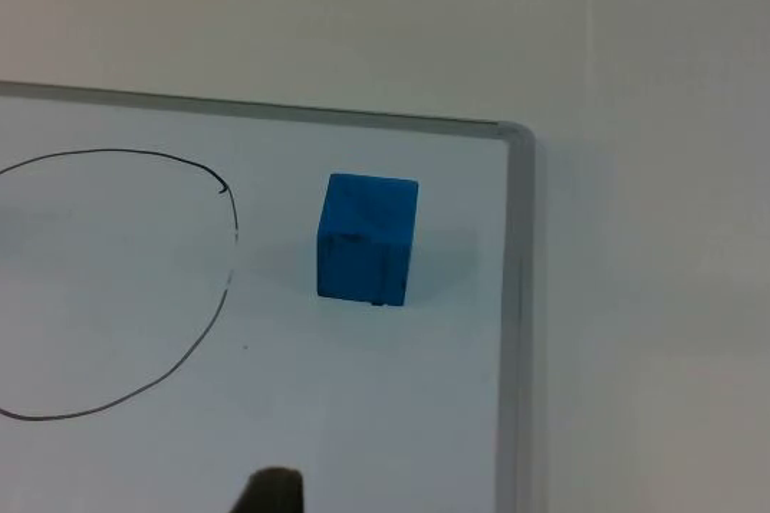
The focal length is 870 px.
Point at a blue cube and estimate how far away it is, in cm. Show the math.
Location: (367, 239)
Edge pixels: (357, 300), (373, 177)
Span in pixels = sqrt((373 - 357)^2 + (300 - 177)^2) = 124 px
True span: about 6.8 cm
Depth = focal length * true span / span in pixels = 870 * 6.8 / 124 = 47.7 cm
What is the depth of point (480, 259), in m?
0.513
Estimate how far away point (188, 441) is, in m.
0.433
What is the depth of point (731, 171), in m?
0.566
